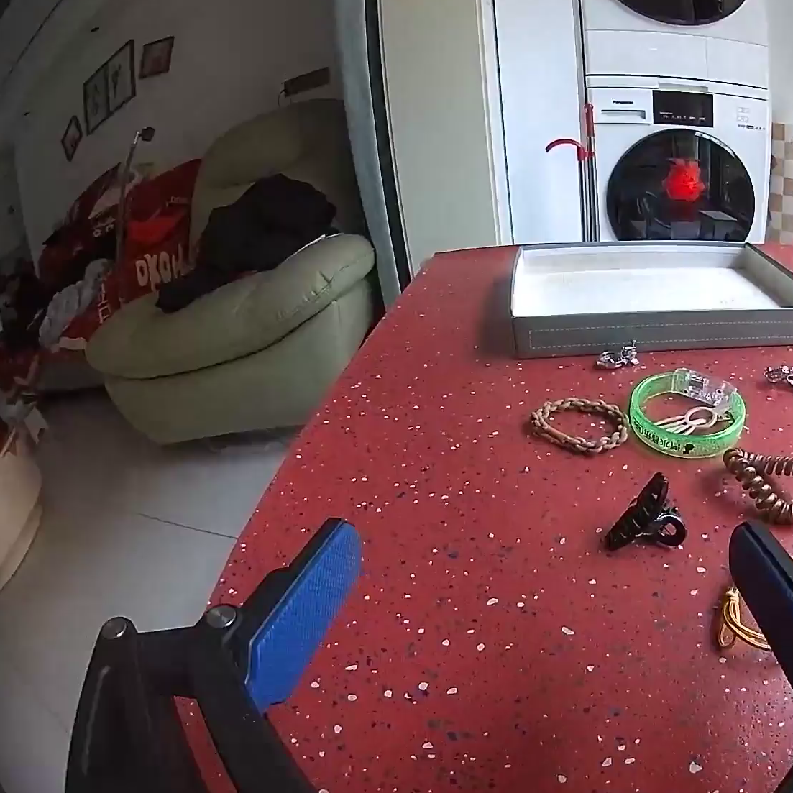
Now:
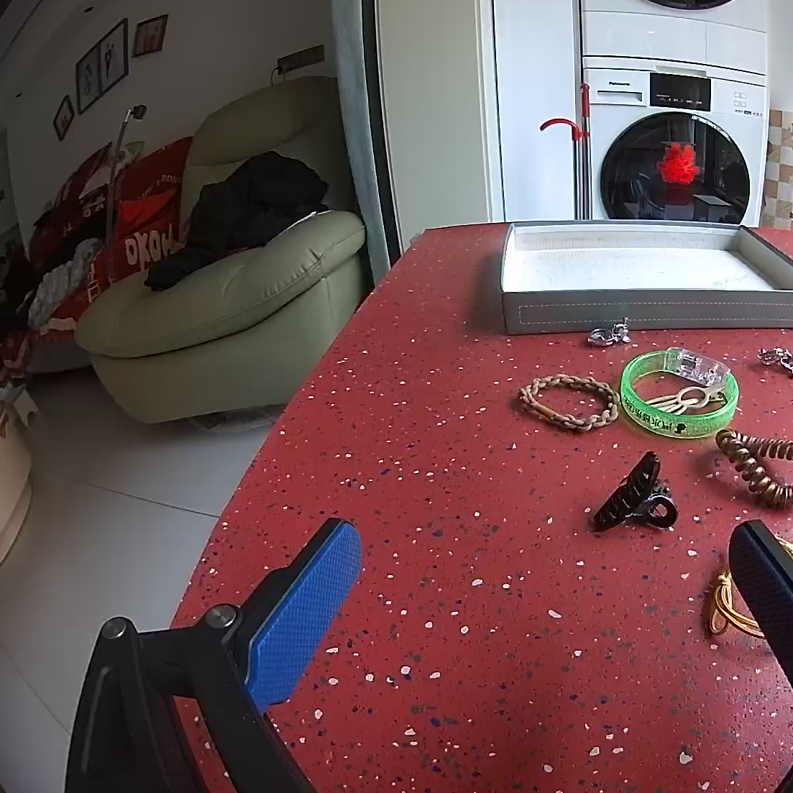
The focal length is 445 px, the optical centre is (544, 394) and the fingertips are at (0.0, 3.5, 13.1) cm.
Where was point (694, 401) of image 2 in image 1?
[701, 421]
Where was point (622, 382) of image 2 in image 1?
[632, 404]
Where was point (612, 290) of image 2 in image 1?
[621, 313]
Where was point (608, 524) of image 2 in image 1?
[619, 543]
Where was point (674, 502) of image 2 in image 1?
[682, 521]
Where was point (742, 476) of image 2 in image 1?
[749, 494]
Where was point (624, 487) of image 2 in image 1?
[634, 508]
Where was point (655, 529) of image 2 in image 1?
[665, 548]
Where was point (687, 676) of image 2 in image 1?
[697, 689]
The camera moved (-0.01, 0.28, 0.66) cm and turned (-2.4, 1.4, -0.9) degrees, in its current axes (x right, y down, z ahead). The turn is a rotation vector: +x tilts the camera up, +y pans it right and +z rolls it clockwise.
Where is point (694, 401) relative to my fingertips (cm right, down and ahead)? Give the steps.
In image 1: (701, 421)
Lens distortion: small
Corrected for the turn = (701, 421) rotated by (2.4, -1.4, 0.9) degrees = (688, 405)
Shift in x = 688 - 694 = -6 px, too small to triangulate
Depth by eye ~ 26.7 cm
Right of the camera ~ 9.3 cm
Down from the camera ~ 0.4 cm
From the fingertips = (right, down, depth) - fingertips = (9.3, 0.4, 26.7) - (0.0, 3.5, 13.1) = (9.3, -3.1, 13.6) cm
Between the fingers? no
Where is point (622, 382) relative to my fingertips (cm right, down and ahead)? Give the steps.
In image 1: (632, 404)
Lens distortion: small
Corrected for the turn = (632, 404) rotated by (2.4, -1.4, 0.9) degrees = (621, 387)
Shift in y = 387 - 382 = 5 px, too small to triangulate
Depth by eye ~ 26.9 cm
Right of the camera = (x - centre x) * depth / focal length = (622 - 544) * 26.9 / 445 = 4.7 cm
Down from the camera = (y - centre y) * depth / focal length = (382 - 394) * 26.9 / 445 = -0.7 cm
From the fingertips = (right, down, depth) - fingertips = (4.7, -0.7, 26.9) - (0.0, 3.5, 13.1) = (4.7, -4.2, 13.8) cm
Between the fingers? no
